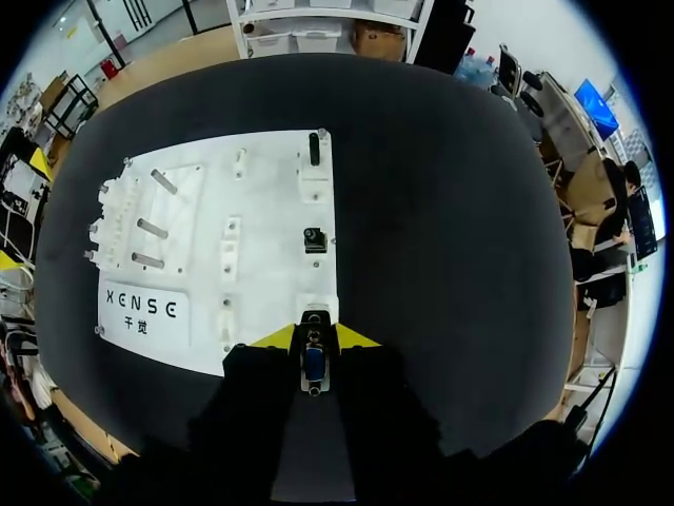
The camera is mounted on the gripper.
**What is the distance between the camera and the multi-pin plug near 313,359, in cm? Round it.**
I'd say 9 centimetres.

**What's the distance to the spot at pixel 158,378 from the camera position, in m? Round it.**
About 0.16 metres.

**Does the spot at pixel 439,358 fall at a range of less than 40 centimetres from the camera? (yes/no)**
Yes

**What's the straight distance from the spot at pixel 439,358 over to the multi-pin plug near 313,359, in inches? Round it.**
~6 inches

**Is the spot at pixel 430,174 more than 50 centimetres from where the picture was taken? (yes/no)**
No

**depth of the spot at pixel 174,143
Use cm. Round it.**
Its depth is about 23 centimetres.

